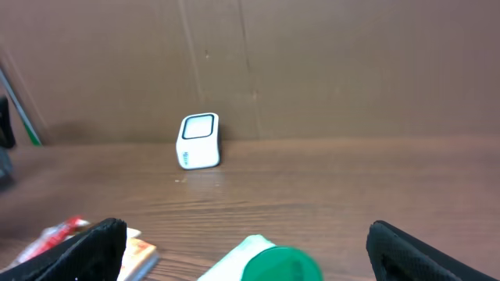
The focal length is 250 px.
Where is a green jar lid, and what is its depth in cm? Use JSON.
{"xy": [282, 264], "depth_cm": 20.9}
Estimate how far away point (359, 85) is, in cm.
55.5
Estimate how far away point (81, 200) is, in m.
0.511
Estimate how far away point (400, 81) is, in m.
0.533
